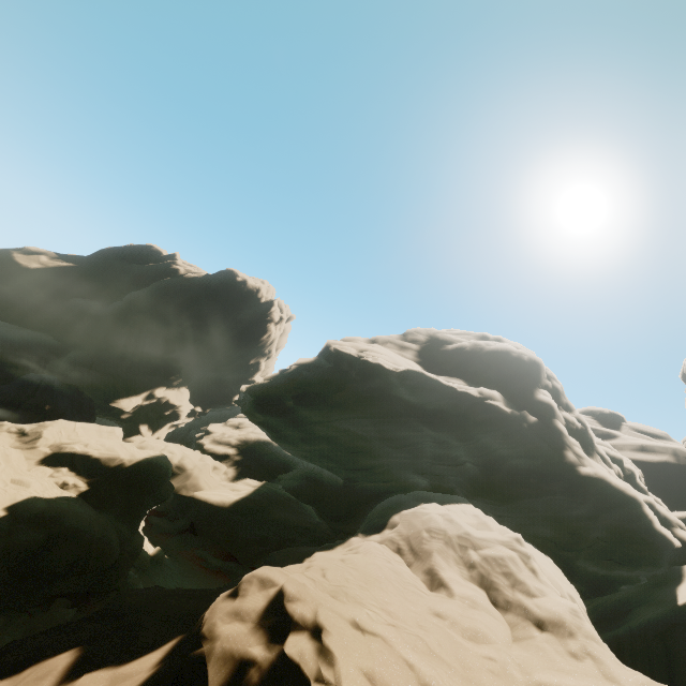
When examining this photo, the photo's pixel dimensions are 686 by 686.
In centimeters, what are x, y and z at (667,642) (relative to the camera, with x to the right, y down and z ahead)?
(1743, 1610, 1844)

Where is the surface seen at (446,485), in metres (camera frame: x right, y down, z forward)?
(7.85, 10.77, 26.02)

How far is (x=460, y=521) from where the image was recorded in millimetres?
11531

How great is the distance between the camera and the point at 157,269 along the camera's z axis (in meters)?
55.7

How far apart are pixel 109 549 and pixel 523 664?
1782cm

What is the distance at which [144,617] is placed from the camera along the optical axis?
785cm

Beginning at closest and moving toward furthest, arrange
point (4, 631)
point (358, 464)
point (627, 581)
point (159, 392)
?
point (4, 631)
point (358, 464)
point (627, 581)
point (159, 392)

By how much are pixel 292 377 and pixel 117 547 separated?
11734 millimetres

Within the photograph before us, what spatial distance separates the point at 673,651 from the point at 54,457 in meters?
35.0

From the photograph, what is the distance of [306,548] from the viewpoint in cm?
1063

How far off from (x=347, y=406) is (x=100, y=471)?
47.6ft

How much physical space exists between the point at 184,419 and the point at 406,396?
133 feet

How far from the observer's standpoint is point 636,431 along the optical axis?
5962cm

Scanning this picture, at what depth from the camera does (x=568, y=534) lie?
25.2 metres

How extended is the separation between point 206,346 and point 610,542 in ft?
157

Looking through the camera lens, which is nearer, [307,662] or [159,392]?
[307,662]

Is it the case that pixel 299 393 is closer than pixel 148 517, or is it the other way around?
pixel 299 393

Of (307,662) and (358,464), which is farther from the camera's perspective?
(358,464)

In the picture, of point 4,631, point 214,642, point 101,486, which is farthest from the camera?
point 101,486

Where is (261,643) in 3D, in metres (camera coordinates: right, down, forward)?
(-1.46, 5.35, 6.11)

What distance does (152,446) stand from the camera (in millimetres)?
37812

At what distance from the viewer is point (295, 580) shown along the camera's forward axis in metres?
7.31

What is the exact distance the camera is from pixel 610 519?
24922 millimetres
